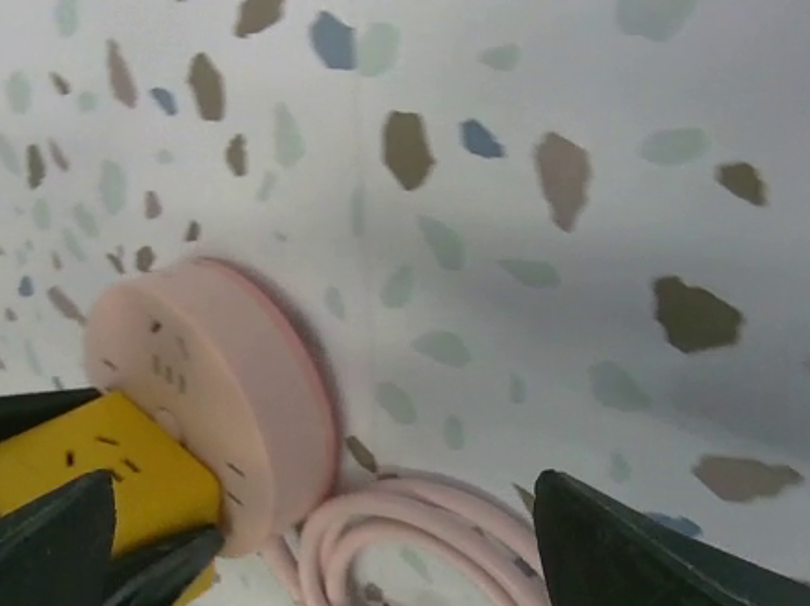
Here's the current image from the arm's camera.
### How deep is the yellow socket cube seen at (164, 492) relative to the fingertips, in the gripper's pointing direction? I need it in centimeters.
3.9 cm.

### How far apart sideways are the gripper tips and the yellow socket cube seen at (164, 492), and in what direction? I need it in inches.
Left: 1.9 in.

